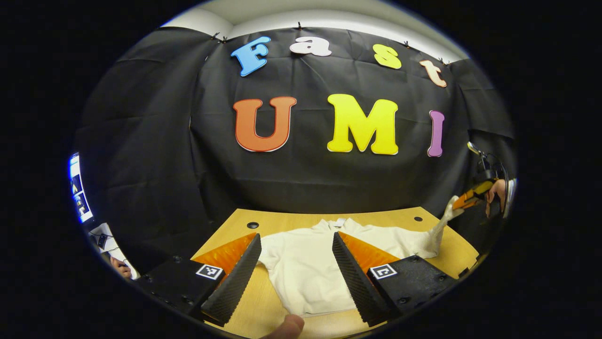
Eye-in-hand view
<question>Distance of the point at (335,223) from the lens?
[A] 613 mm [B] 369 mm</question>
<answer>[A]</answer>
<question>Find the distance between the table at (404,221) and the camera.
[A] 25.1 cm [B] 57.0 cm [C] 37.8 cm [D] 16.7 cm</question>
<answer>[B]</answer>
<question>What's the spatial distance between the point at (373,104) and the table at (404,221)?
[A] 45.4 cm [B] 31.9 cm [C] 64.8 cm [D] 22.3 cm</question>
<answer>[C]</answer>
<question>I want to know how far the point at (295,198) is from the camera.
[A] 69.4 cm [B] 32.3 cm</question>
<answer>[A]</answer>
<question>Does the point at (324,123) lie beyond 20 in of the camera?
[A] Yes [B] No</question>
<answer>[A]</answer>
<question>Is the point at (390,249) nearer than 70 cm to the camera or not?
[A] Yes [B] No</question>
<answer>[A]</answer>
